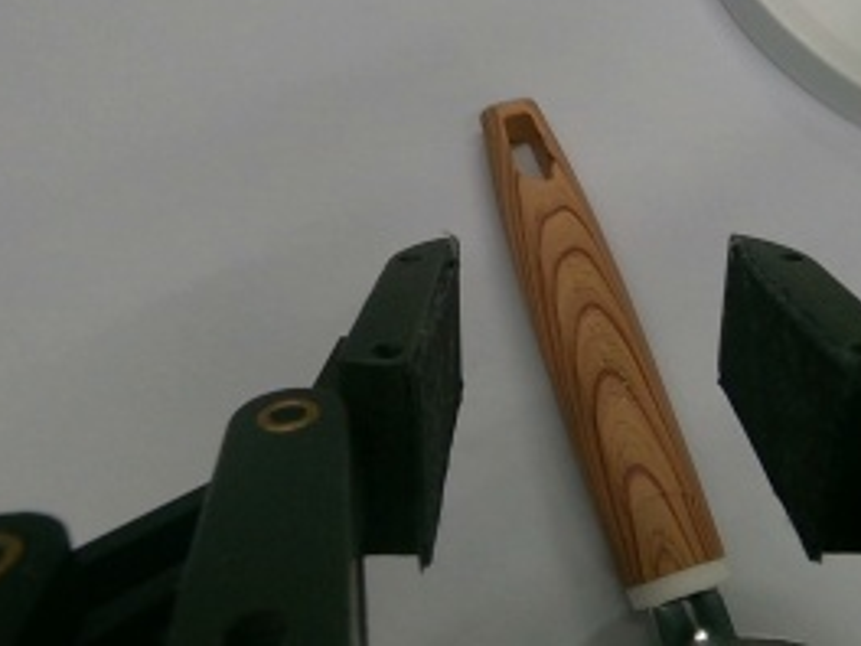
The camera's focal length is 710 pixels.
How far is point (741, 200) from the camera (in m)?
0.184
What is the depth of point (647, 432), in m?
0.138
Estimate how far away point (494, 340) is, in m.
0.165
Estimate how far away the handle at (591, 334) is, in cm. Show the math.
Real size ~ 11.7 cm
Edge pixels: (510, 103), (683, 596)
Size in pixels = sqrt((683 - 510)**2 + (596 - 103)**2) = 522 px
Depth = focal length * real size / size in pixels = 710 * 11.7 / 522 = 15.9 cm
